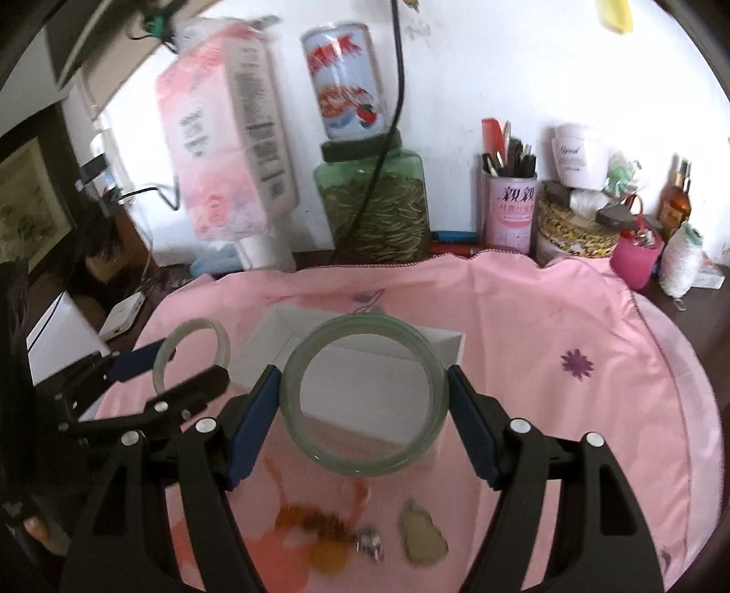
* **pixel x=323, y=408 depth estimate:** 9.0 inches
* **which nearer pixel x=435, y=513 vs pixel x=193, y=349:** pixel x=435, y=513
* **pixel x=181, y=289 camera range:** 15.2 inches
* **pixel x=389, y=190 distance to camera:** 10.1 inches
* **estimated 3D distance, pixel x=354, y=522 to pixel x=435, y=513:** 2.2 inches
* **pixel x=354, y=522 camera depth:** 6.0 inches
* **pixel x=365, y=274 distance to camera:** 11.4 inches
* **est. distance pixel x=181, y=289 to pixel x=193, y=349:** 5.1 inches
